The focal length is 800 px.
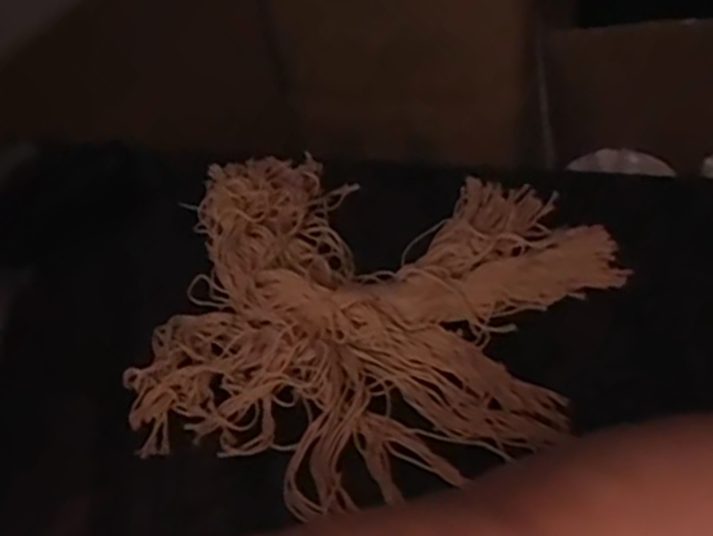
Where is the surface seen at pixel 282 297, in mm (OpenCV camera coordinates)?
(-49, 19, 528)

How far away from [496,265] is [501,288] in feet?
0.06

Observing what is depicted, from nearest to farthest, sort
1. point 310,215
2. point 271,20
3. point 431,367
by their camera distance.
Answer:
point 431,367 → point 310,215 → point 271,20

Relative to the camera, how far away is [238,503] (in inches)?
17.83

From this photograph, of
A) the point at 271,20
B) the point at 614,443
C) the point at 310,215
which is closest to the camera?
the point at 614,443

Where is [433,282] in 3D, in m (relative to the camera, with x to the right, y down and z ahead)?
(0.050, 0.010, 0.521)

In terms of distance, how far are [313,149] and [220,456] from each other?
113.0cm

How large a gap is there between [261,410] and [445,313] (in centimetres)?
13.0

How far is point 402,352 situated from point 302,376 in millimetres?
63

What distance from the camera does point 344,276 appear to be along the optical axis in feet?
1.85

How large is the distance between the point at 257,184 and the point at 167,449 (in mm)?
223

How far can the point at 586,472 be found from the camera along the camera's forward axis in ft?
0.96

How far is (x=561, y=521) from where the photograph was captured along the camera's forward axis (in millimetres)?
270

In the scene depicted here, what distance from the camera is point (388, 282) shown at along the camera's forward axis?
530 mm

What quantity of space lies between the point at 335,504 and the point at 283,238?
209 mm

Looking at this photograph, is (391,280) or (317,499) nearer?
(317,499)

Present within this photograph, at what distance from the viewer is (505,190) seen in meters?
0.59

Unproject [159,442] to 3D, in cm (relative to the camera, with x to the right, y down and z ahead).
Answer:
(-12.0, 10.6, 48.6)

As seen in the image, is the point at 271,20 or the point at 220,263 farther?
the point at 271,20

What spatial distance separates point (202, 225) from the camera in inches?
23.99

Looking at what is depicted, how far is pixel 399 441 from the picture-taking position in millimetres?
454

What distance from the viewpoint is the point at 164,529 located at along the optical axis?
466 millimetres
